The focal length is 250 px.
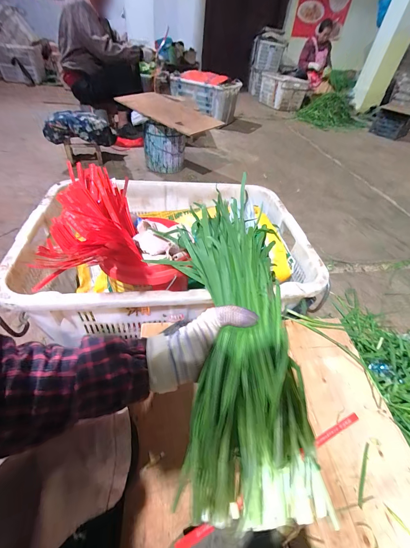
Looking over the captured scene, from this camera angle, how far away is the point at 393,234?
1236 mm

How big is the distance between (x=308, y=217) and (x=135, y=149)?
121.3cm

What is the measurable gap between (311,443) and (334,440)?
21.9cm

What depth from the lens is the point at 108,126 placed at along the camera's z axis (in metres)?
1.345

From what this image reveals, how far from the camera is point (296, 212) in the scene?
4.622ft

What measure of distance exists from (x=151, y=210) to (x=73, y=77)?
1587 mm

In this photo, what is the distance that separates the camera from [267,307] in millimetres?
319

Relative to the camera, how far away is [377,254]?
1.152m

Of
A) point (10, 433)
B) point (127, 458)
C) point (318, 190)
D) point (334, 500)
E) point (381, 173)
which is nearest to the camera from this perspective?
point (10, 433)

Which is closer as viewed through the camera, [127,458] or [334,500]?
[127,458]

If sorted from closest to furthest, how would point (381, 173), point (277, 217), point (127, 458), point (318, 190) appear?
point (127, 458), point (277, 217), point (318, 190), point (381, 173)

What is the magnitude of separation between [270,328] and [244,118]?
8.792 ft

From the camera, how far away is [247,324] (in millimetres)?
298

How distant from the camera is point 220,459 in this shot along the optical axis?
0.734ft

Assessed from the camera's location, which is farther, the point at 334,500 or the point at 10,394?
the point at 334,500

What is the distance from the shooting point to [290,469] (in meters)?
0.216

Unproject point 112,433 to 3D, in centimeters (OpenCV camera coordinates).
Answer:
(-12.0, 20.7, 31.9)

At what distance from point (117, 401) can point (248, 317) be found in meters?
0.179

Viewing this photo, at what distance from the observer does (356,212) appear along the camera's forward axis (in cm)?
137.5

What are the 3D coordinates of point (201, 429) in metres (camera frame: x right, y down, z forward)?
(-0.003, 0.159, 0.251)

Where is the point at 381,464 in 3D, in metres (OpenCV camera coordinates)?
(0.279, 0.301, 0.388)

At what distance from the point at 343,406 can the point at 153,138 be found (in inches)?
58.89

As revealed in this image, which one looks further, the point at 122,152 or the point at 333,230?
the point at 122,152
